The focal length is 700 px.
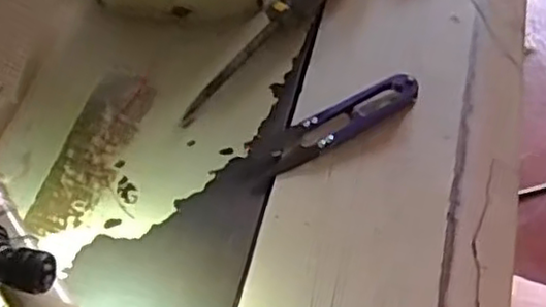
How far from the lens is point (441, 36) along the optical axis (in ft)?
1.370

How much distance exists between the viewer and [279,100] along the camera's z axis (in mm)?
401

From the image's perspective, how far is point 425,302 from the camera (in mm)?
321

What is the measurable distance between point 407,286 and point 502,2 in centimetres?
20.7

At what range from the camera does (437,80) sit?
394 mm

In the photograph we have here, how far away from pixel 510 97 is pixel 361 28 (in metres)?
0.099

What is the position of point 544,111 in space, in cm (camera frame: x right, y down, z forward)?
(50.2, -7.7, 125.8)

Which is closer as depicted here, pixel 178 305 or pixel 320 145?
pixel 178 305

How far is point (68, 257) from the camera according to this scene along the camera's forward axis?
358 millimetres

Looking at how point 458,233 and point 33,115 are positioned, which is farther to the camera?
point 33,115

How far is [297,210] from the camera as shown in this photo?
356 millimetres

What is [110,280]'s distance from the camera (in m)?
0.348

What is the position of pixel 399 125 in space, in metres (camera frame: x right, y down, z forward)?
(0.070, -0.016, 0.378)

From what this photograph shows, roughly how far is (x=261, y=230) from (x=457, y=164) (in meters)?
0.108

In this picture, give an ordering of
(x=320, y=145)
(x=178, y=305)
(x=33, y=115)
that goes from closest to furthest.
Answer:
1. (x=178, y=305)
2. (x=320, y=145)
3. (x=33, y=115)

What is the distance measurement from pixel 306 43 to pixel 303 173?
0.301 ft

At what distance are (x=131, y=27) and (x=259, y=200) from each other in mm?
157

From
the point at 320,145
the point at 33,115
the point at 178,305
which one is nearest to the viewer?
the point at 178,305

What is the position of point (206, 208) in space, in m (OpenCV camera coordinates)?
(-0.034, 0.028, 0.366)

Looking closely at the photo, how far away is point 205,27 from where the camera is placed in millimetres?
443

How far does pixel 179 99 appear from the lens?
16.20 inches

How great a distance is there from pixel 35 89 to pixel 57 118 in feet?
0.090

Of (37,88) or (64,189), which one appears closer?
(64,189)
